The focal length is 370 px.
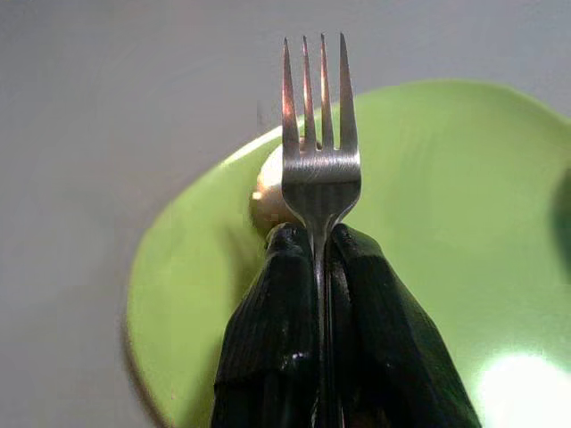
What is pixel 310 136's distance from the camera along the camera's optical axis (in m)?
0.12

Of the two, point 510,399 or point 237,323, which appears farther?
point 510,399

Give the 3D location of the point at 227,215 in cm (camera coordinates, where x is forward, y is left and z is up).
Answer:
(18.0, 3.0, -0.1)

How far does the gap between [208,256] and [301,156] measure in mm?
73

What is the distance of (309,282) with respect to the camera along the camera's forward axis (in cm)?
7.2

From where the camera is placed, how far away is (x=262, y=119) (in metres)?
0.24

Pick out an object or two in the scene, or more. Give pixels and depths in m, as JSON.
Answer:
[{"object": "silver metal fork", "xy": [321, 168], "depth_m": 0.115}]

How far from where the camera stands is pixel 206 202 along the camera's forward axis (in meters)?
0.19

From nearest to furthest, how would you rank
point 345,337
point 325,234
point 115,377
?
point 345,337, point 325,234, point 115,377

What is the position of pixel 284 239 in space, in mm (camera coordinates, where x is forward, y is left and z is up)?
(86, 1, -6)

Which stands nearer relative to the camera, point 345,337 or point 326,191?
point 345,337

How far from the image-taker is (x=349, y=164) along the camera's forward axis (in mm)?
116

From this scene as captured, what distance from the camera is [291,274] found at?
0.236ft

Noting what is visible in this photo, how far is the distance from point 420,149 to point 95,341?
176 mm

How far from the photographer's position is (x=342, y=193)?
11.0 cm

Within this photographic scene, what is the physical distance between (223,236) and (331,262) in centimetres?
9.6

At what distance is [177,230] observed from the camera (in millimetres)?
179

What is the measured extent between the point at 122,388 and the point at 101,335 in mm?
26
